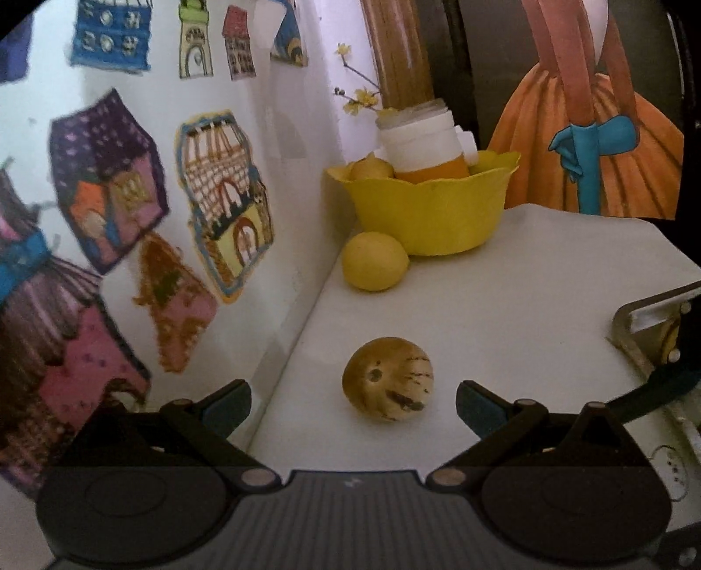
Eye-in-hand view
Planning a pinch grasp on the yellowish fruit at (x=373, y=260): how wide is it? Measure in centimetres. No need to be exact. 6 cm
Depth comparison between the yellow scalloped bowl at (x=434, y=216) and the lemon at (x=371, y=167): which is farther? The lemon is further.
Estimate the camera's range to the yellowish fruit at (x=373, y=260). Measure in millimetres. Roughly 283 mm from the viewpoint.
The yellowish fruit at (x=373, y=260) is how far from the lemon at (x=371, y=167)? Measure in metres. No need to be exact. Somewhere around 0.12 m.
